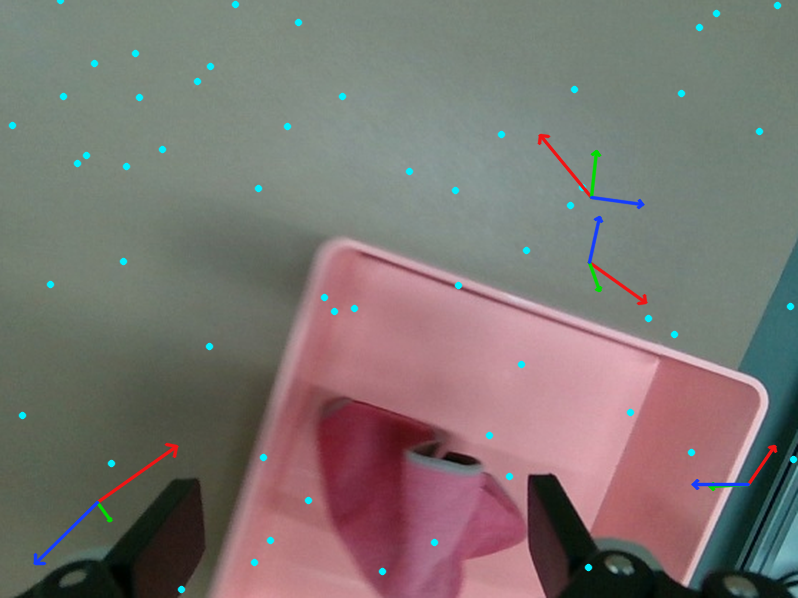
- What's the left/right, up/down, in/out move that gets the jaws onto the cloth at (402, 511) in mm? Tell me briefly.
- 11mm to the right, 85mm down and 137mm forward.
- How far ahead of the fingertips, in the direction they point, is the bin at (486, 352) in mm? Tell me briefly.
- About 210mm along the axis.
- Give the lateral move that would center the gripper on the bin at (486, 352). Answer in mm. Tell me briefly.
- Maybe 69mm to the right.
